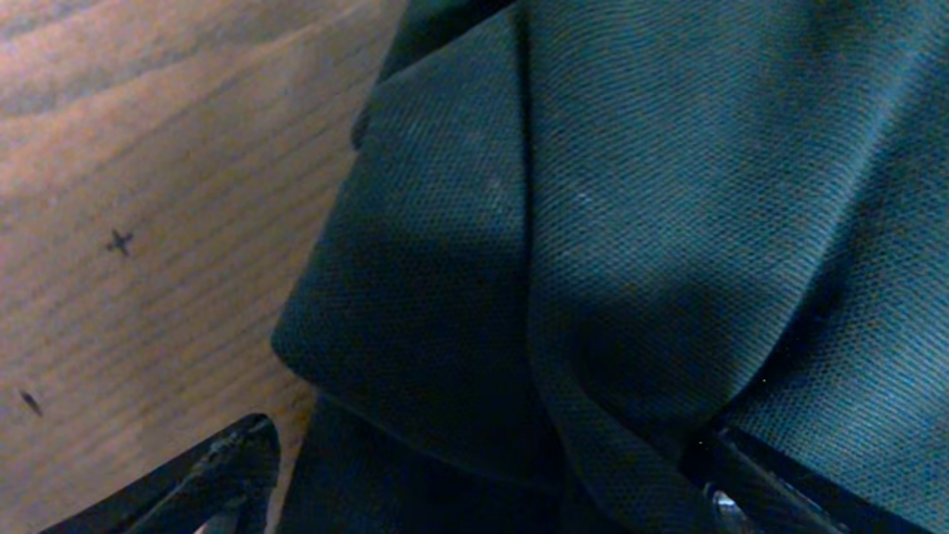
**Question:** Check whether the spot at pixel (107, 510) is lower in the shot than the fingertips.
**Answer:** yes

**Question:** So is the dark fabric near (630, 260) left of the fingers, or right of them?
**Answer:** right

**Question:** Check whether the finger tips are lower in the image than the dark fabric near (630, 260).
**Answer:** yes

